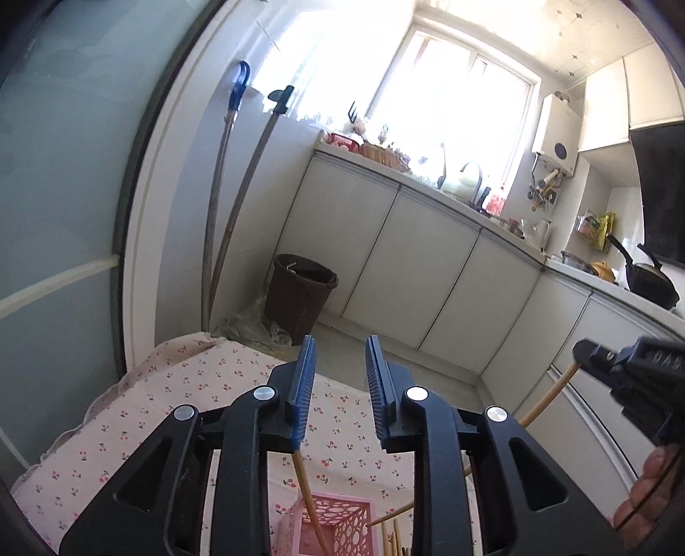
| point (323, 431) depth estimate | 37 cm. |
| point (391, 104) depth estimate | 152 cm. |
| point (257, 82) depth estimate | 46 cm. |
